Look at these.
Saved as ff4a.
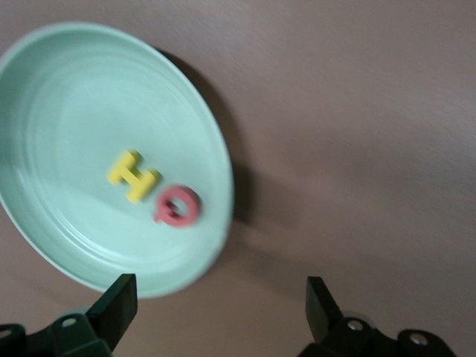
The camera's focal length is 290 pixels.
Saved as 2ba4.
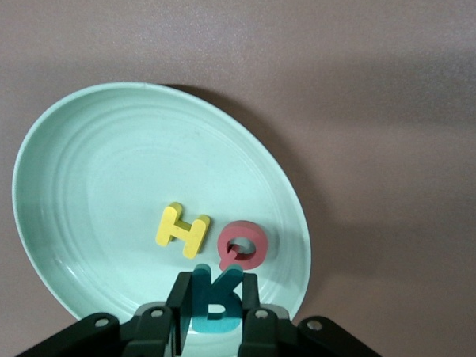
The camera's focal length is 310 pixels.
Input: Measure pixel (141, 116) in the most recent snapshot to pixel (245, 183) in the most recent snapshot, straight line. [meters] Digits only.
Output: 0.074
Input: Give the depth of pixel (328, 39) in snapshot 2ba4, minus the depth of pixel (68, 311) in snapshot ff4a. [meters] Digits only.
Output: -0.142
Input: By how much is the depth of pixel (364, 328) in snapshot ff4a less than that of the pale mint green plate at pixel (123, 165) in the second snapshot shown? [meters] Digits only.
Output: 0.101
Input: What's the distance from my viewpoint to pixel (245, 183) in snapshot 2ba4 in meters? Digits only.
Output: 0.186
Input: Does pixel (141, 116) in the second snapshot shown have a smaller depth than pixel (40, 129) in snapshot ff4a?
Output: Yep
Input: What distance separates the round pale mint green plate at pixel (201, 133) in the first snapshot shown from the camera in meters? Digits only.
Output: 0.198
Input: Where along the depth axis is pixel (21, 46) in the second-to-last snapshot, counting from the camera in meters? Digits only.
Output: 0.186
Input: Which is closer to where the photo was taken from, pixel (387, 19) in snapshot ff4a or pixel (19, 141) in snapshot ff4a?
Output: pixel (387, 19) in snapshot ff4a
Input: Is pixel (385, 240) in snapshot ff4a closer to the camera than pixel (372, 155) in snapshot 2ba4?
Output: Nope
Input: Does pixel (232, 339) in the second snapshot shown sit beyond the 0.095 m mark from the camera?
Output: Yep
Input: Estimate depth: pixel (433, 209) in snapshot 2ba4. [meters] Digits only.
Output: 0.171
